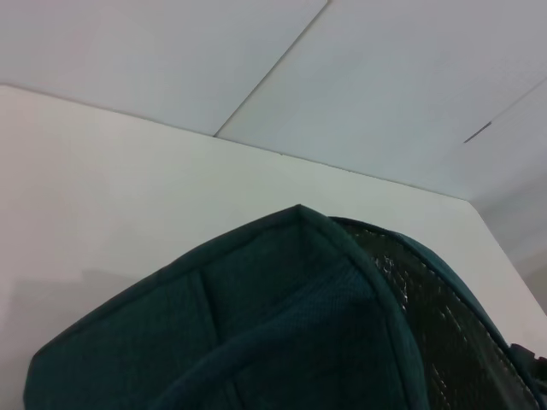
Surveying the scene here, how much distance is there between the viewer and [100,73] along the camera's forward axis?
410mm

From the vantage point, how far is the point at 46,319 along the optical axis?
305 mm

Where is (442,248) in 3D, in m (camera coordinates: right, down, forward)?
(0.250, 0.060, 0.752)

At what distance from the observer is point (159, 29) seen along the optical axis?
39.5 cm

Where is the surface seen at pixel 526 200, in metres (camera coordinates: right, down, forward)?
(0.512, -0.014, 1.046)

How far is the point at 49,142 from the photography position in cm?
38.6

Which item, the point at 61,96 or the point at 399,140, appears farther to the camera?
the point at 399,140

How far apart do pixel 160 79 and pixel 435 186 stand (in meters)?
0.536

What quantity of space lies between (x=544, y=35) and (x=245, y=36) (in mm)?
362

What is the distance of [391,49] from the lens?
50.8cm

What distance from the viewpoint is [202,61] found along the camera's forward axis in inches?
17.19

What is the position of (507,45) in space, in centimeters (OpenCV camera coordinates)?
(26.0, -17.7, 57.4)

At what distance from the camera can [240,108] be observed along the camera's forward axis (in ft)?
1.658

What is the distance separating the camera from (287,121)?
0.550m

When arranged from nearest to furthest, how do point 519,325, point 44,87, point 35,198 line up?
point 35,198, point 44,87, point 519,325

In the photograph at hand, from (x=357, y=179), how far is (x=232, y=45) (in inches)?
12.66

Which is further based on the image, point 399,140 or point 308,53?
point 399,140

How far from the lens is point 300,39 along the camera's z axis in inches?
17.93

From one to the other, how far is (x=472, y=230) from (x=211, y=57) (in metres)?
0.607

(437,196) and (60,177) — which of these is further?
(437,196)

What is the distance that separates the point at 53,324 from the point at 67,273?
0.122 ft

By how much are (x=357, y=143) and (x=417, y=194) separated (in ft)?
0.704

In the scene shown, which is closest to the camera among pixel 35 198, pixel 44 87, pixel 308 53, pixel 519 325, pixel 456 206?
pixel 35 198
